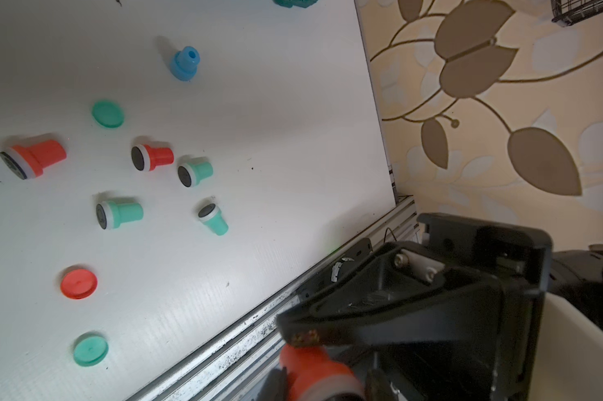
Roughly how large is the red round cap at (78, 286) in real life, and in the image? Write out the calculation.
True size ≈ 2.7 cm
Endpoints: (78, 268), (78, 298)
Size in the image = 298 - 268 = 30 px
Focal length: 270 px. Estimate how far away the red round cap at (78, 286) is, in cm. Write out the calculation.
Depth = focal length × true size / size in the image = 270 × 2.7 / 30 = 24.3 cm
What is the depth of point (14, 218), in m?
0.232
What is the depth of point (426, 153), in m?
0.639
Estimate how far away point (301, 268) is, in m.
0.449
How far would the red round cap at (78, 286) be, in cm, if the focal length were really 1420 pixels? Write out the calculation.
Depth = focal length × true size / size in the image = 1420 × 2.7 / 30 = 127.8 cm
